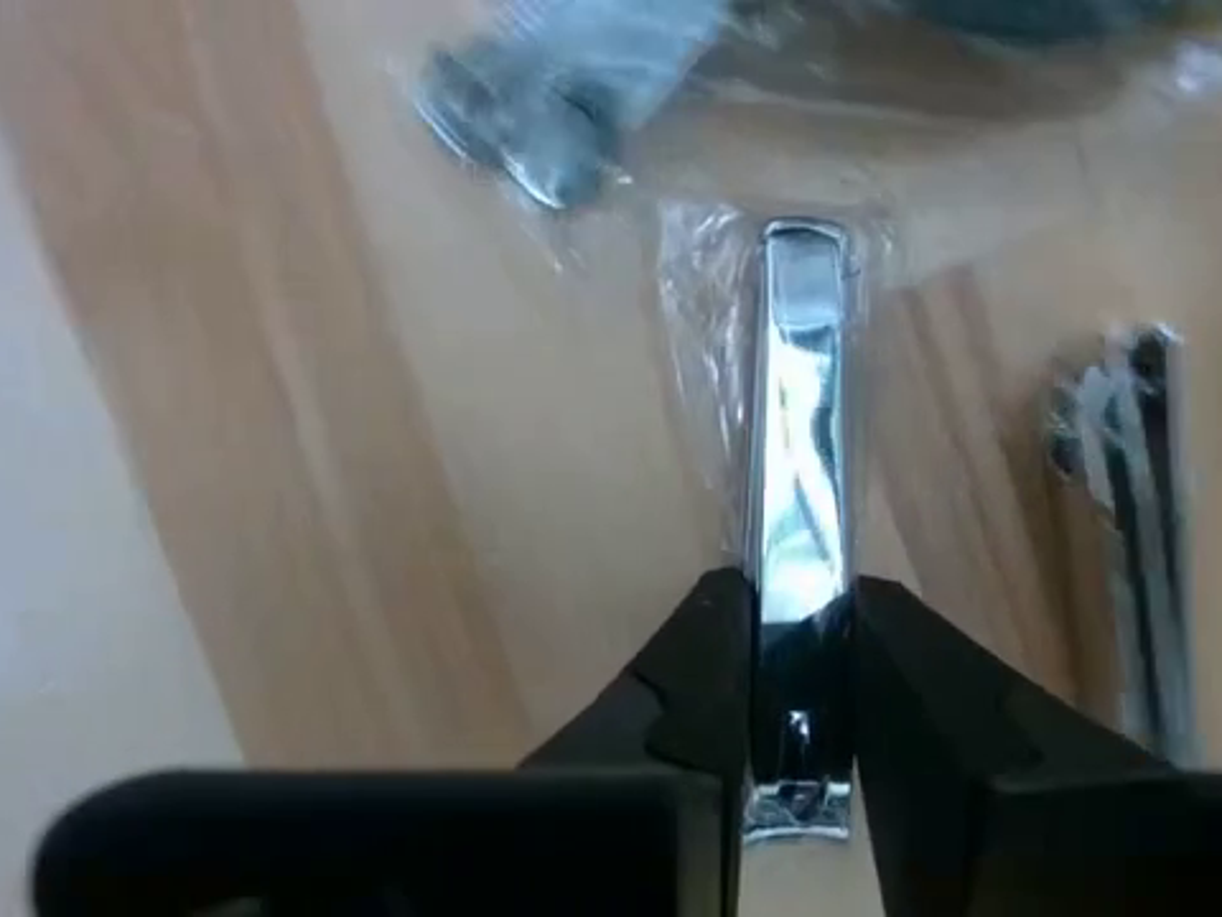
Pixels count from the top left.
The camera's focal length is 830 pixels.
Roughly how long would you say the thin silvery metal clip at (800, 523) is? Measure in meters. 0.072 m
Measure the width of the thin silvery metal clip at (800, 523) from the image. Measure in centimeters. 1.2 cm
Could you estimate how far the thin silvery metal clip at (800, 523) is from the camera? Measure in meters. 0.097 m
